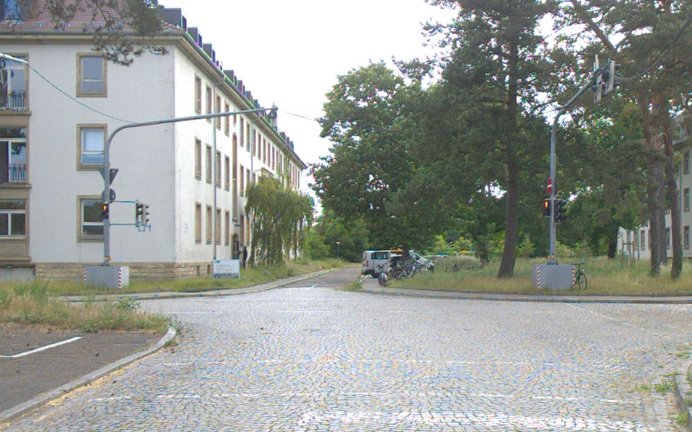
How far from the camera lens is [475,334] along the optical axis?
1657cm

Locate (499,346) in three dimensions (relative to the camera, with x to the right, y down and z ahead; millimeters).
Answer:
(2567, 2078, 14484)

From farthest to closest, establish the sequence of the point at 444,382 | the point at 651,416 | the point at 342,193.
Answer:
the point at 342,193 → the point at 444,382 → the point at 651,416

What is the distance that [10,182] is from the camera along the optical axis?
45589 mm

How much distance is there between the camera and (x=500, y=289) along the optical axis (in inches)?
1326

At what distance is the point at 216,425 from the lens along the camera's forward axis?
315 inches

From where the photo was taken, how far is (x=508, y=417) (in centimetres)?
822

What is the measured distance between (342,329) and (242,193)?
4884 cm

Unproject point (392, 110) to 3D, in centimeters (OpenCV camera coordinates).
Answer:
(287, -617, 5403)

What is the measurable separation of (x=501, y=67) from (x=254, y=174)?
120ft

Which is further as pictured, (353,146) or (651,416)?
(353,146)

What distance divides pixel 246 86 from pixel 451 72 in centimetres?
3588

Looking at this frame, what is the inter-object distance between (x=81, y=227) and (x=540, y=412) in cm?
3994

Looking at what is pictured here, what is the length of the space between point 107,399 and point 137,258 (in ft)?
119

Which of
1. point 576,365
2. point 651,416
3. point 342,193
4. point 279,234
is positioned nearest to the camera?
point 651,416

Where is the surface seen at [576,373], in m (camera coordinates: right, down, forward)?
(3.01, 1.97, 11.23)

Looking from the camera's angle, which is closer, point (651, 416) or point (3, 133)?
point (651, 416)

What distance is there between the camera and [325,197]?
52.4 meters

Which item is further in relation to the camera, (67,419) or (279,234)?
(279,234)

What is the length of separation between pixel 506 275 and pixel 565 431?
33837mm

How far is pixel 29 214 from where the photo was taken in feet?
149

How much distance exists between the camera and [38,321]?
17.2 m

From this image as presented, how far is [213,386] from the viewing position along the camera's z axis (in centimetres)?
1023
